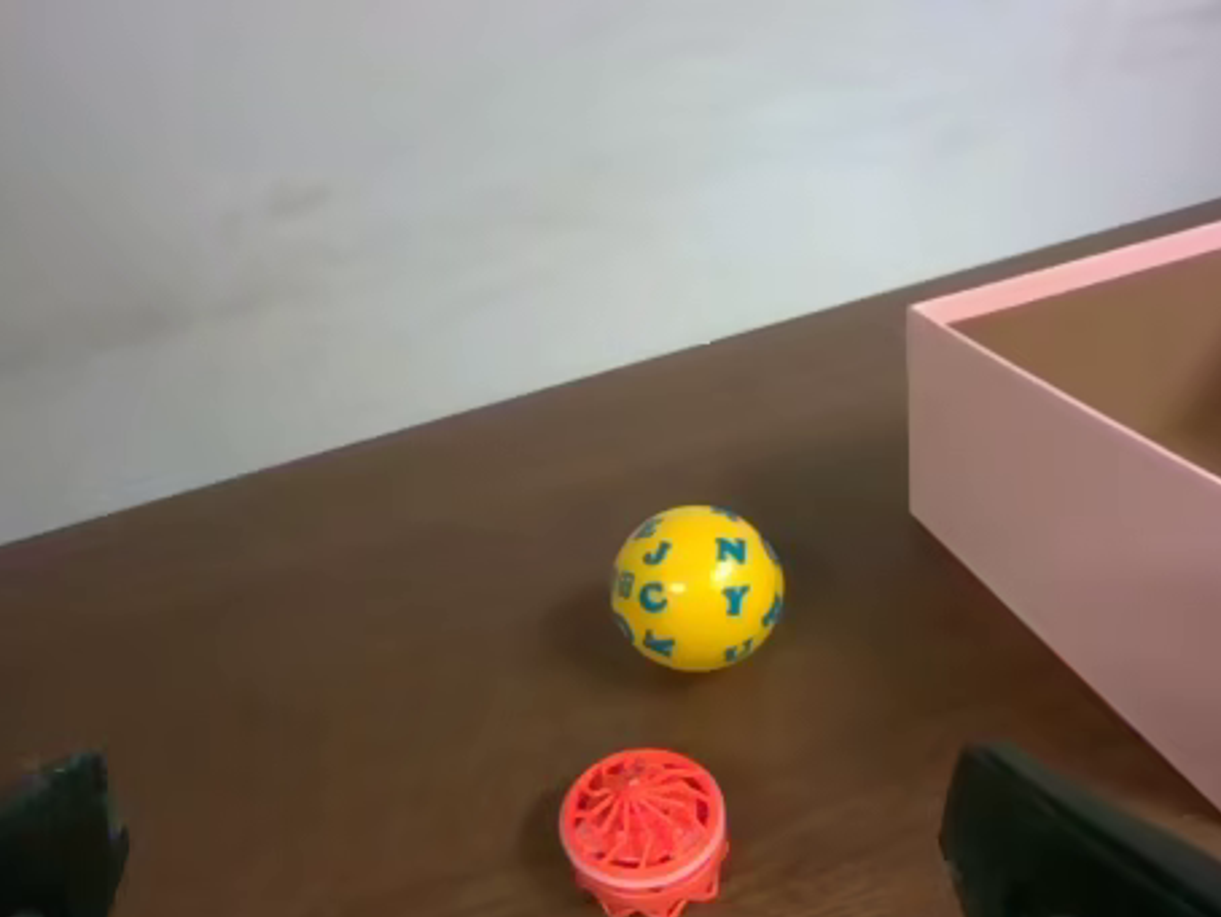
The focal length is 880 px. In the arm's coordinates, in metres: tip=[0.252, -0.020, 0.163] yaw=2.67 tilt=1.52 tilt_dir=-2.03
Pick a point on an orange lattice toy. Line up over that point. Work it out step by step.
Orange lattice toy: pixel (644, 832)
Spot straight below the gripper: below the image
Gap right in the image ~ -0.002 m
Gap up in the image ~ 0.114 m
Image right, in the arm's axes = (cos(yaw), sin(yaw)) = (cos(2.67), sin(2.67)) = (-0.891, 0.454)
Image up, in the arm's axes = (-sin(yaw), cos(yaw)) = (-0.454, -0.891)
Move = gap right * image right + gap up * image up = -0.002 * (-0.891, 0.454) + 0.114 * (-0.454, -0.891) = (-0.050, -0.102) m
New position = tip + move = (0.252, -0.020) + (-0.050, -0.102) = (0.202, -0.122) m
Distance to move = sqrt((-0.050)**2 + (-0.102)**2) = 0.114 m
Lined up before the move (within 0.02 m)? 0.114 >= 0.02, so no
